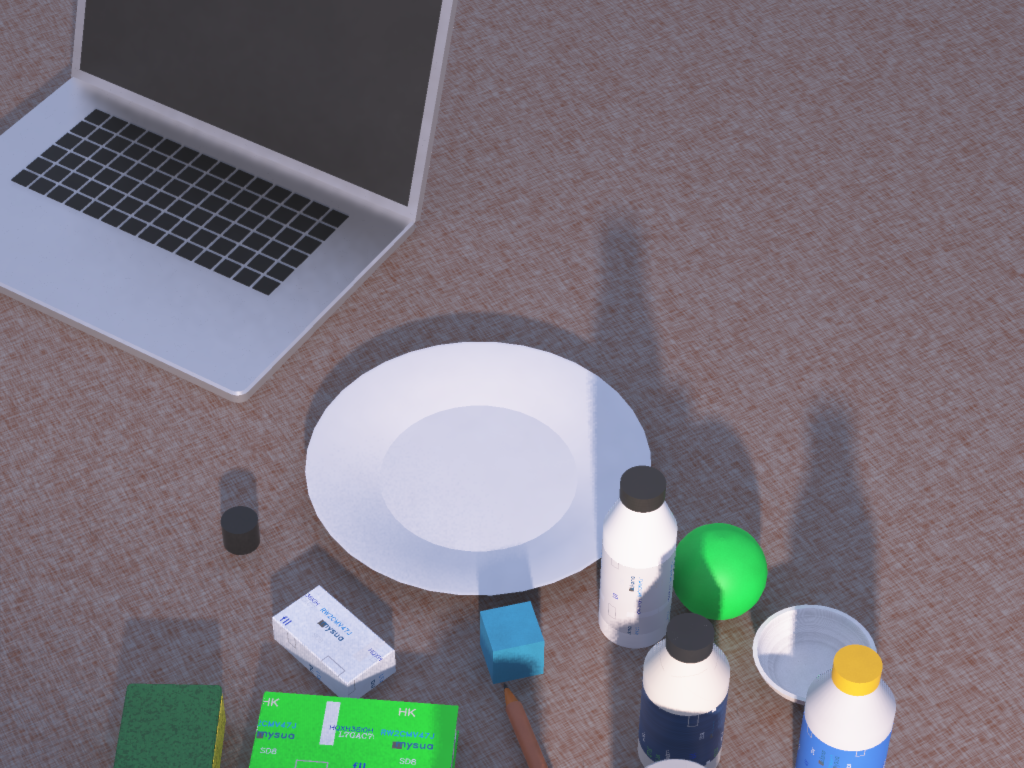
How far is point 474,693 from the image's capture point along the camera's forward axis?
5.117ft

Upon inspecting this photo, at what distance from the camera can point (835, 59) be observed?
2057mm

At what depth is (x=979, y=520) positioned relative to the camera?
1672 millimetres

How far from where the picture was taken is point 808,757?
1463 millimetres

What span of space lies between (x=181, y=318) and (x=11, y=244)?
0.17 metres

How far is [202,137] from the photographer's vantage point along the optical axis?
195.6cm

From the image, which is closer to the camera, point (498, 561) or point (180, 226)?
point (498, 561)

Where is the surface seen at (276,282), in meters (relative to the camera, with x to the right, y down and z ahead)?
(-0.186, -0.080, 1.828)

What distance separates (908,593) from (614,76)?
618 mm

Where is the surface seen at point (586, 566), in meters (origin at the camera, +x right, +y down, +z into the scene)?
(0.052, 0.127, 1.614)

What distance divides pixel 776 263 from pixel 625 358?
0.17 m

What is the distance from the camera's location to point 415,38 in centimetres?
182.0

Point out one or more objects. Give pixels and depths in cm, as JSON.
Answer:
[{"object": "bottle", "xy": [637, 561], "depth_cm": 152.3}, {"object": "cylinder", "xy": [240, 530], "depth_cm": 163.1}]

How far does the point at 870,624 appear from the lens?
1604mm

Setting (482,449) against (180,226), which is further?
(180,226)

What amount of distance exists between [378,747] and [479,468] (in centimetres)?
27.6

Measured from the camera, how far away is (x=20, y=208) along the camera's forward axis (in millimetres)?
1890
